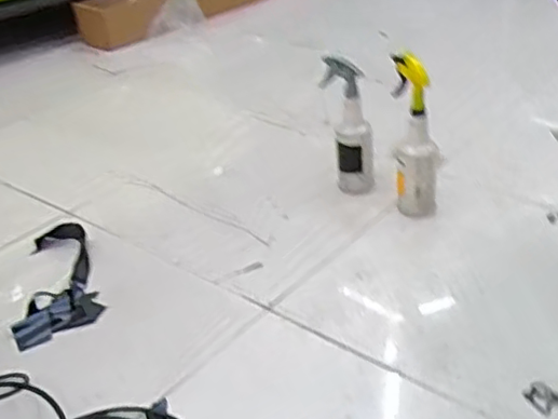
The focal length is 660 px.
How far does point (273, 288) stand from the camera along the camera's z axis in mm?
1259

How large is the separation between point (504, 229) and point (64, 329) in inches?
34.99

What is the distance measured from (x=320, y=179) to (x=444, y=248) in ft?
1.368

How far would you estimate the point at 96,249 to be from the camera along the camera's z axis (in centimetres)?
146.4

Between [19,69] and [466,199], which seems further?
[19,69]

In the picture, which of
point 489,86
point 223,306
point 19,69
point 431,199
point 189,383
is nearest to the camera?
point 189,383

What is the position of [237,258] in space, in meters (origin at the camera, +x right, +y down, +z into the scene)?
(-0.079, 0.098, 1.346)

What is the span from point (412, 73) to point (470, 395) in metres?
0.651

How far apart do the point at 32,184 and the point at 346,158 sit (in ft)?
4.179

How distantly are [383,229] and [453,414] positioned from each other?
0.500 metres

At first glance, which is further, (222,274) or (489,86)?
(489,86)

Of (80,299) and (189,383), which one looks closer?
(189,383)

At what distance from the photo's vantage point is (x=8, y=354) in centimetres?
123.7

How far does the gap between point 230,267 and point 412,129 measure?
1.549ft

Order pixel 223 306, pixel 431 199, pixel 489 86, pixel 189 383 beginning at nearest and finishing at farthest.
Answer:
pixel 189 383 < pixel 223 306 < pixel 431 199 < pixel 489 86

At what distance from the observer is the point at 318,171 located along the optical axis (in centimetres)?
167.4

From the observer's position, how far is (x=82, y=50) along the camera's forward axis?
2.640 m

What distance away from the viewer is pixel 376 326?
115.3 centimetres

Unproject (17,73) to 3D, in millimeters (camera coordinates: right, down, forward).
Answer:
(-926, -488, 2513)

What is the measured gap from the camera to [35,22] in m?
2.682

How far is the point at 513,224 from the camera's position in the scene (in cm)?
138.2

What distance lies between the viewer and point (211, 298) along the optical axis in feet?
4.228

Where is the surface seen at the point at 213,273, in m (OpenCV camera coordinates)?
(-0.125, 0.125, 1.324)
